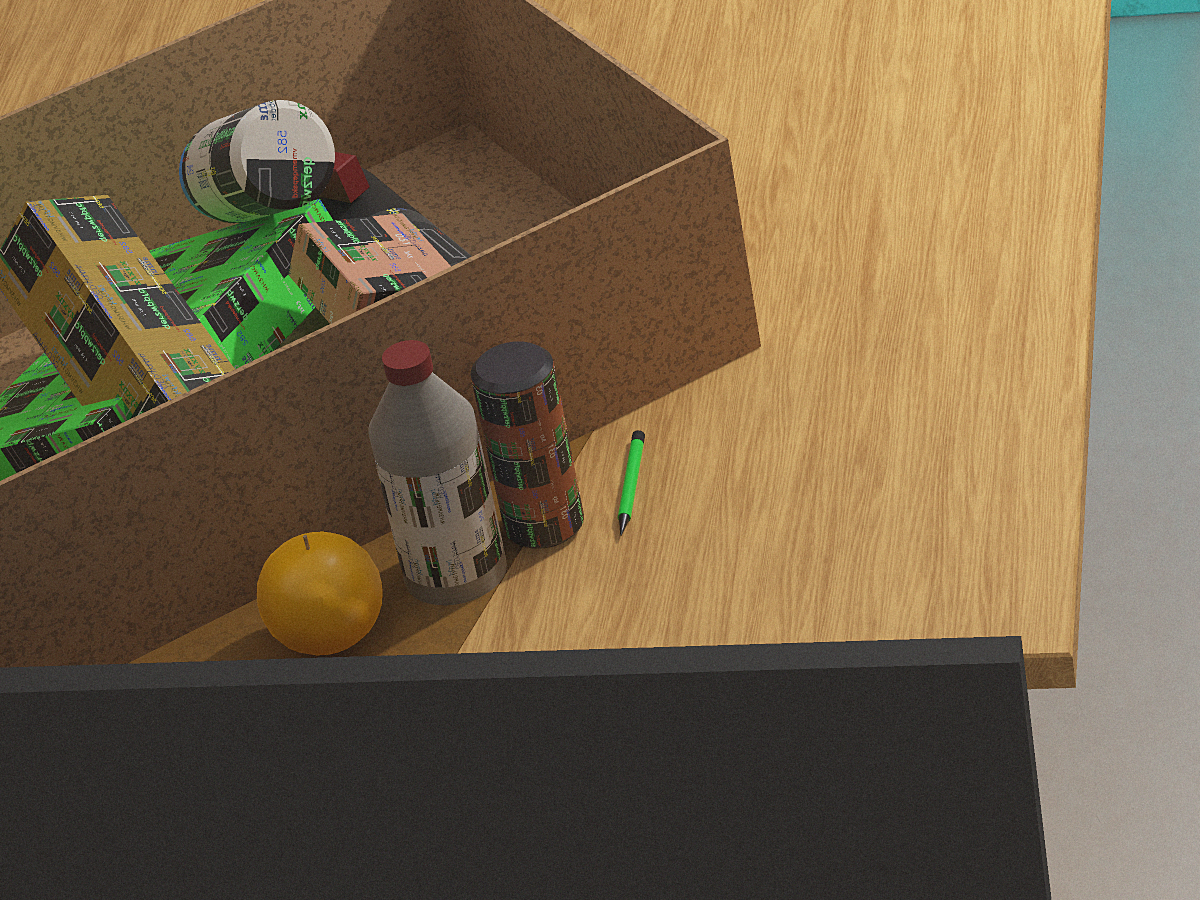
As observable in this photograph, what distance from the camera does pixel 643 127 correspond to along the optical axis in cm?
261.1

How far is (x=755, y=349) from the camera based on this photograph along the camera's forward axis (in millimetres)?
2611

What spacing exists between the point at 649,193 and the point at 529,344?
0.147 meters

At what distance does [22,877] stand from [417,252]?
634 mm

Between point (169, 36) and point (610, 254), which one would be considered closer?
point (610, 254)

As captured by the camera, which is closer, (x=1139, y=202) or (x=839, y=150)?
(x=839, y=150)

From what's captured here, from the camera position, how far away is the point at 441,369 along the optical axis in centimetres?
247.0

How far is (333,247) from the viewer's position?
2512mm

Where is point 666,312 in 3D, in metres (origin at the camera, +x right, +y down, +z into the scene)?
(0.045, -0.092, 2.551)

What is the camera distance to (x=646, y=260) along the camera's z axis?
99.23 inches

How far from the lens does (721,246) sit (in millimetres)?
2550

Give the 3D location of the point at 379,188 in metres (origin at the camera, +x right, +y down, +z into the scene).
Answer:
(-0.156, -0.185, 2.688)

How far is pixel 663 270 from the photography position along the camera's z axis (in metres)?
2.532

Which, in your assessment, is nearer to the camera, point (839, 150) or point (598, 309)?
point (598, 309)

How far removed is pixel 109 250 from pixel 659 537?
1.339 feet

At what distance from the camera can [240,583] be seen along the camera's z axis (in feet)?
8.079

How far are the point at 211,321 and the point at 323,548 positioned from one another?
212 millimetres
